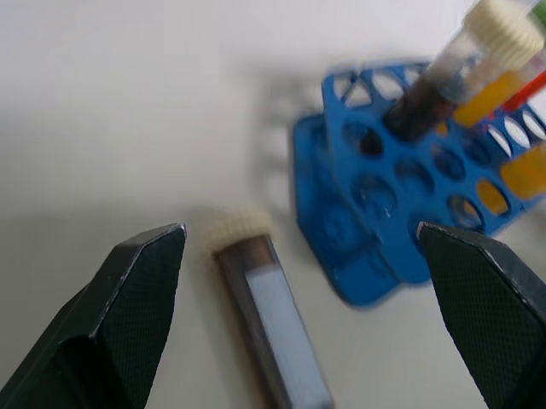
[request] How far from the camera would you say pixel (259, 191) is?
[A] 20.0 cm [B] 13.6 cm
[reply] [A] 20.0 cm
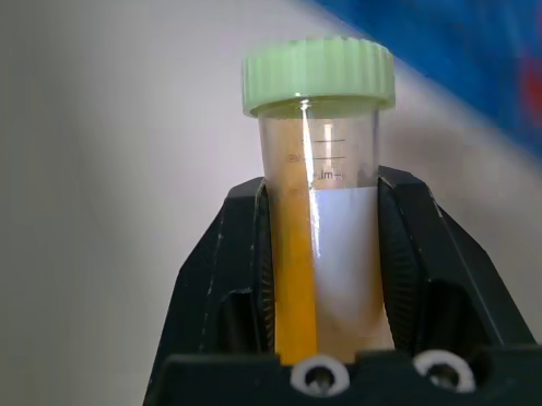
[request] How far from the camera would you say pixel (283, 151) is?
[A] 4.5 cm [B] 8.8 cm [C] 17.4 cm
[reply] [B] 8.8 cm
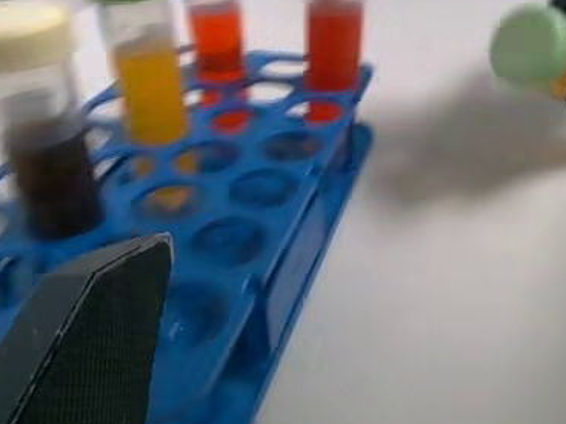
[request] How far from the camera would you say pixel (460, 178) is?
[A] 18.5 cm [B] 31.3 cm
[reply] [B] 31.3 cm
